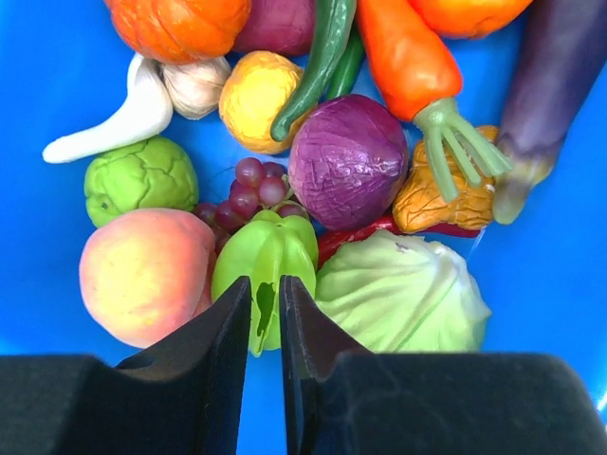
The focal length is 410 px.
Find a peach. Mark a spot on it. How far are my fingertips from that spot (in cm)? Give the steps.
Where the fingertips would meet: at (265, 283), depth ≈ 14.9 cm
Peach: at (146, 267), depth ≈ 19.7 cm
Forward = object depth − fingertip depth = 19.7 − 14.9 = 4.8 cm
Right of the fingertips ≈ -5.9 cm
Down from the fingertips ≈ -0.2 cm
Straight-line distance = √(forward² + right² + down²) = √(4.8² + (-5.9)² + (-0.2)²) = 7.6 cm
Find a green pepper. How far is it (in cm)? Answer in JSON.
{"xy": [268, 251], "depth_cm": 19.8}
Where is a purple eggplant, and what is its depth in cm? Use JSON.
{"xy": [573, 28], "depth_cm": 20.3}
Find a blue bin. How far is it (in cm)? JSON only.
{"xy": [579, 270], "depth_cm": 17.5}
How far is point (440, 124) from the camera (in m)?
0.216
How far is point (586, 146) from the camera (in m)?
0.201
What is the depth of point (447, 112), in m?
0.215
